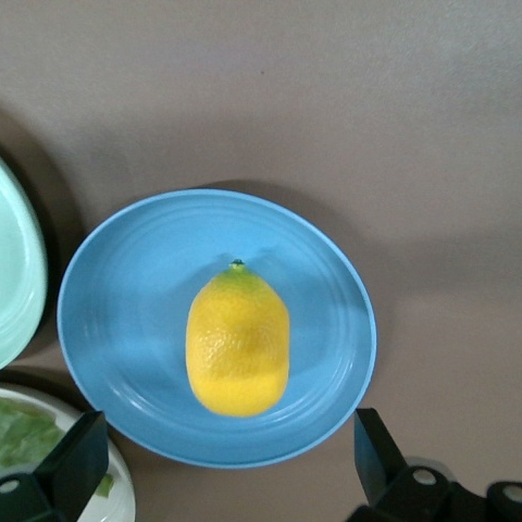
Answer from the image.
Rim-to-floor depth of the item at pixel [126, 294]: 0.6in
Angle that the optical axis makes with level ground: 68°
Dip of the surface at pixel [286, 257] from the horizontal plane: 13°
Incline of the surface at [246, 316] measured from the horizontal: 37°
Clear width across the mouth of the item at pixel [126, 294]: 7.6in
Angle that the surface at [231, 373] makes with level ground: 10°
